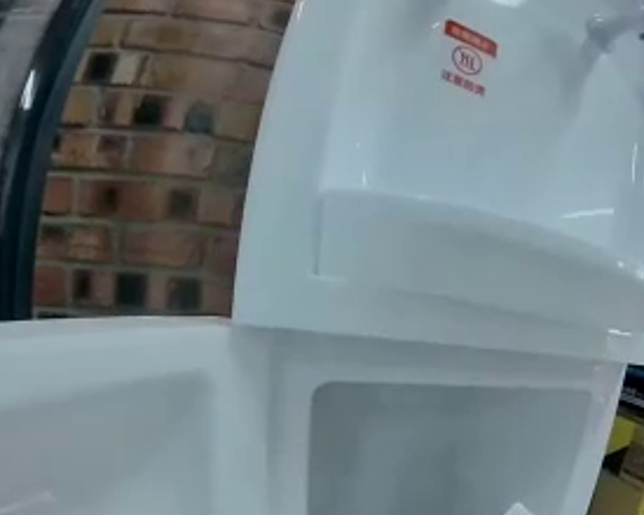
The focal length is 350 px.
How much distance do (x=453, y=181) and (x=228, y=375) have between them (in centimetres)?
14.8

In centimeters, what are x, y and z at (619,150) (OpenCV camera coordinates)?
(20.4, -9.4, 20.3)

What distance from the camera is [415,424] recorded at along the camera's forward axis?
0.652 feet

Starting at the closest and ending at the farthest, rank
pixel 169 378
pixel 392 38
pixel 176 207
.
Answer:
pixel 169 378 < pixel 392 38 < pixel 176 207

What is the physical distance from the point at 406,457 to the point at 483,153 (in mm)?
196

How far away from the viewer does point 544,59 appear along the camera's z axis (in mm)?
204

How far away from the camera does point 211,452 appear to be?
0.485 ft

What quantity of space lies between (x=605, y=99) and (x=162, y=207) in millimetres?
527

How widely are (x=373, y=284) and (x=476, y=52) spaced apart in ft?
0.52

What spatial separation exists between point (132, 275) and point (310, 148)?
450mm

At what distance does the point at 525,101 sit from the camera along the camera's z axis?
0.20 m

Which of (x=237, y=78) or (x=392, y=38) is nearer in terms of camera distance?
(x=392, y=38)

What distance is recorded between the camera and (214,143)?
0.54m

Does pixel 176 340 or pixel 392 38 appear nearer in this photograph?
pixel 176 340

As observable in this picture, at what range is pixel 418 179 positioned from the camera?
18.4 centimetres

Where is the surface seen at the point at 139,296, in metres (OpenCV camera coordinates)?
(-0.260, 0.044, 0.513)

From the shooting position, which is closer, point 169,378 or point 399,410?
point 169,378

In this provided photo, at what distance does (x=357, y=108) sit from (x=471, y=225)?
84 mm

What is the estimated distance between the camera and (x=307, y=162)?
0.15 metres

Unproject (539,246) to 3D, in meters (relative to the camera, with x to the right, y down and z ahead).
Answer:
(0.093, -0.009, 0.138)

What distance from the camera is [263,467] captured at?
0.16 meters

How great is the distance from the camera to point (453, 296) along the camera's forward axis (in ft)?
0.49

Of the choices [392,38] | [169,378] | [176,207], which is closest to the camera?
[169,378]
